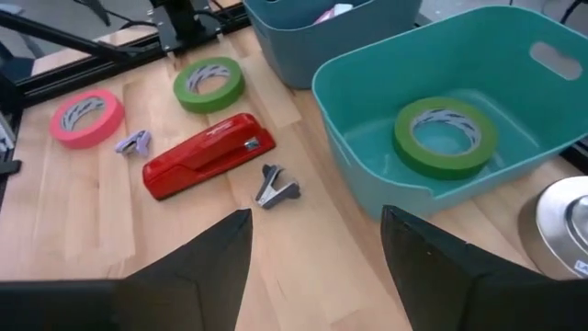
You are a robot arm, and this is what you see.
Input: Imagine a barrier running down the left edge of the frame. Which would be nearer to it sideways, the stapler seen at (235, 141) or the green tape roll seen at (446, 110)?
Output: the stapler
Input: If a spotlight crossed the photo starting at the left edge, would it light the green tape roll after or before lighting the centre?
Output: after
